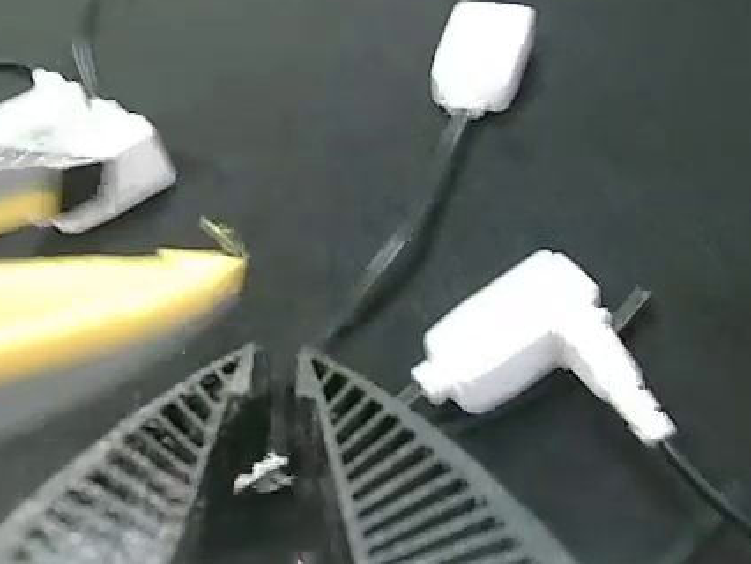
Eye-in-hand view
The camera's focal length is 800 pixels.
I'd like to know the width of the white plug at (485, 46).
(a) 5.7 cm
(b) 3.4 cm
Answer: (b)
